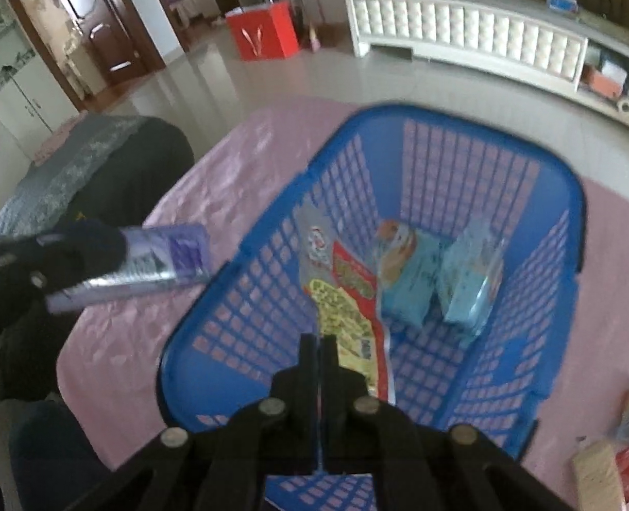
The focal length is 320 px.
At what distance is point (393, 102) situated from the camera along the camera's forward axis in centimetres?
21.5

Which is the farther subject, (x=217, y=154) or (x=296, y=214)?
(x=217, y=154)

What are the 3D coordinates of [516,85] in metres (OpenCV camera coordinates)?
(0.916, -0.779, 1.059)

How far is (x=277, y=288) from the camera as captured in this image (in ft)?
0.69

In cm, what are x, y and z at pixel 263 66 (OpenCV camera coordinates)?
(-30.0, -111.3, 159.3)

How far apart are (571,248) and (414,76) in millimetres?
1390

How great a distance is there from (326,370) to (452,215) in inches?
8.35

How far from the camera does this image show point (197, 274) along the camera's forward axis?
0.442ft

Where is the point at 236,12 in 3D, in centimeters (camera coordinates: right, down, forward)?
(-45.2, -140.4, 137.5)

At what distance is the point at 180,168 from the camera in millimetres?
663

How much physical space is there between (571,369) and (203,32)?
12.278 feet

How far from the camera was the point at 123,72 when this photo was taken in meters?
2.23

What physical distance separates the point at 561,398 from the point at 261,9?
1.88m

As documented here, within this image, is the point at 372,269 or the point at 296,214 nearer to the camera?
the point at 296,214

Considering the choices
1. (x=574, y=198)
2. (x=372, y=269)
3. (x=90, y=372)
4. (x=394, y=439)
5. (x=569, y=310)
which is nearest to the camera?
(x=394, y=439)

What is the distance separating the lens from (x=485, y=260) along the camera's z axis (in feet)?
0.64

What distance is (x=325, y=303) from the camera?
6.16 inches

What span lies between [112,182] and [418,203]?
600 mm

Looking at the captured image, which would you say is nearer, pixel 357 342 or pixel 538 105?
pixel 357 342

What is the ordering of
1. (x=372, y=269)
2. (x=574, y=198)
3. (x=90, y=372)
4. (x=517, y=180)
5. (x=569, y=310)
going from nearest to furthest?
(x=569, y=310)
(x=574, y=198)
(x=517, y=180)
(x=372, y=269)
(x=90, y=372)

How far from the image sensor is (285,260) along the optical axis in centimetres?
20.7

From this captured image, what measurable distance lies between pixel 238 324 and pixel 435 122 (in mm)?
195

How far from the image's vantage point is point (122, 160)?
1.881ft
